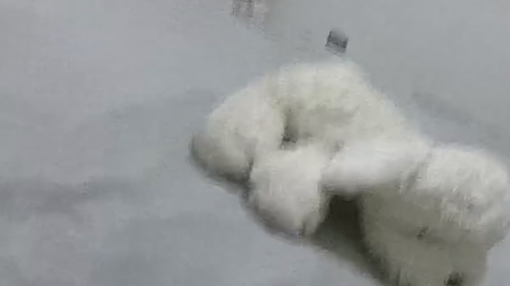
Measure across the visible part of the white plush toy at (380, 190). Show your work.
Real size ~ 26.1 cm
Edges: (234, 94), (486, 259)
Apparent size = sqrt((486 - 234)**2 + (259 - 94)**2) = 301 px
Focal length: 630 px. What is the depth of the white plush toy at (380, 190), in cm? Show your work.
Distance from the camera = focal length * real size / apparent size = 630 * 26.1 / 301 = 54.6 cm
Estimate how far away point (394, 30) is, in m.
2.334
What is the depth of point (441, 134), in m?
1.054
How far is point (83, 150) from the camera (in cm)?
43.4
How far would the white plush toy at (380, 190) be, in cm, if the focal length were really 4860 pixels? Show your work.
Distance from the camera = focal length * real size / apparent size = 4860 * 26.1 / 301 = 421.4 cm
